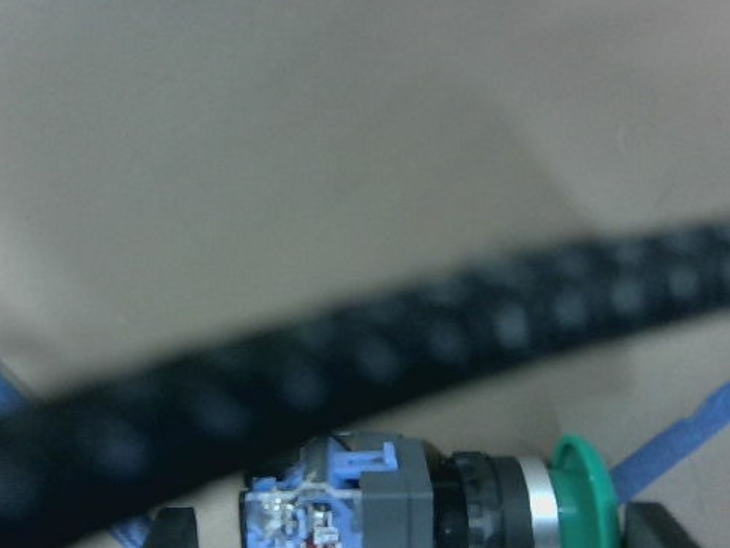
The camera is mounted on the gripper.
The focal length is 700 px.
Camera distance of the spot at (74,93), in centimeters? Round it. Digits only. 15
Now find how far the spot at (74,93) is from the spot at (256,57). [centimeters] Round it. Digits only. 4
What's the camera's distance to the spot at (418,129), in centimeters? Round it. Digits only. 16
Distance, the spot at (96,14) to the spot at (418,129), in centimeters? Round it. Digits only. 7
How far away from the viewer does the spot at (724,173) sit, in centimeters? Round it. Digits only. 17
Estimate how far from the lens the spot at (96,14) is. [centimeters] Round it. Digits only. 14
